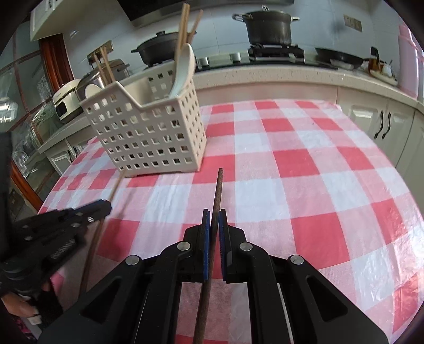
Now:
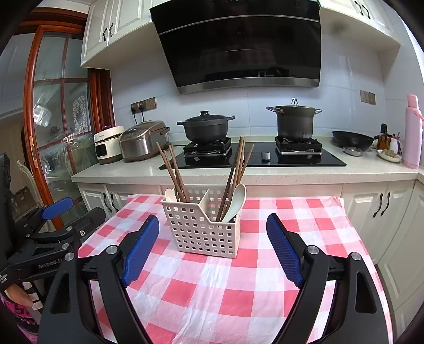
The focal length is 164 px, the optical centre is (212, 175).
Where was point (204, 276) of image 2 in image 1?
[151, 206]
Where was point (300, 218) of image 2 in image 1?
[291, 117]
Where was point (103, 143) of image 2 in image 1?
[62, 101]
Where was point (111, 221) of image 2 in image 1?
[66, 171]
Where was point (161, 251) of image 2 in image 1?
[104, 185]
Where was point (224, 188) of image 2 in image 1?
[168, 68]
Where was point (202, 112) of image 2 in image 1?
[158, 34]
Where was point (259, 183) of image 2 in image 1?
[230, 82]
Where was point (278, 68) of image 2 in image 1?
out of view
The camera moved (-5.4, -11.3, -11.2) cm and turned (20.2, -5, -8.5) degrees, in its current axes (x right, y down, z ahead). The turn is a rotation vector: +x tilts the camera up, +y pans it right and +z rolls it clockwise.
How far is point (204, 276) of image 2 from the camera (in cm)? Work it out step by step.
In image 1: (151, 206)
Lens distortion: too large to triangulate
Depth: about 28.9 cm
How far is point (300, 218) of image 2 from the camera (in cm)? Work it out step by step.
In image 1: (291, 117)
Lens distortion: too large to triangulate
Depth: about 41.9 cm
